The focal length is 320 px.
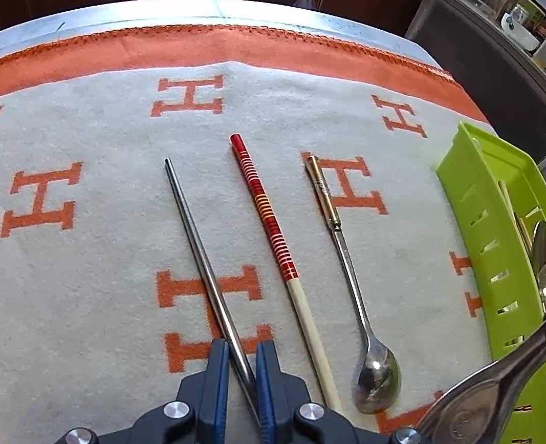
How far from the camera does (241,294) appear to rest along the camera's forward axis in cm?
13.5

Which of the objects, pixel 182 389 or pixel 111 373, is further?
pixel 111 373

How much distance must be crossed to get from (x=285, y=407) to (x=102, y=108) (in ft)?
0.658

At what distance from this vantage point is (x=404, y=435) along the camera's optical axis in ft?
0.201

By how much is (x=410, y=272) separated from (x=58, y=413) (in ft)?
0.622

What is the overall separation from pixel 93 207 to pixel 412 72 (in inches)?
14.32

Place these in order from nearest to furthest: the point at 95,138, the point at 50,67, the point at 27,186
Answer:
the point at 27,186
the point at 95,138
the point at 50,67

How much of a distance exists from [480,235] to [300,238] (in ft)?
0.417

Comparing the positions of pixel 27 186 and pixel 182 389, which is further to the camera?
pixel 27 186

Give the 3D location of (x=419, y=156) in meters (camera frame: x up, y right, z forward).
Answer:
(0.055, 0.116, 0.227)

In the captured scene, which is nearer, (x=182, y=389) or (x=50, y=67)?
(x=182, y=389)

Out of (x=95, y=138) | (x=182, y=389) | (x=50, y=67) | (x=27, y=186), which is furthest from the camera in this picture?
(x=50, y=67)

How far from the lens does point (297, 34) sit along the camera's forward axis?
288 millimetres

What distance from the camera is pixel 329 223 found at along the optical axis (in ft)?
0.540

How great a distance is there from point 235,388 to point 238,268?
53 millimetres

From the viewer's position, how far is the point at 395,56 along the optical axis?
343 mm

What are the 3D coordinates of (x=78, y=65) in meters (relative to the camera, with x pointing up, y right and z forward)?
(0.138, -0.152, 0.202)

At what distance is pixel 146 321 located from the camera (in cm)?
11.9

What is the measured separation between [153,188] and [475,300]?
204 mm

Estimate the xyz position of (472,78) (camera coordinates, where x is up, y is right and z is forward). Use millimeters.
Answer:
(378, 505, 616)

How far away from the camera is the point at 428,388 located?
0.433 ft

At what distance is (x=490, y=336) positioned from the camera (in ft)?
0.515

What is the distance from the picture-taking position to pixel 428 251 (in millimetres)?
178
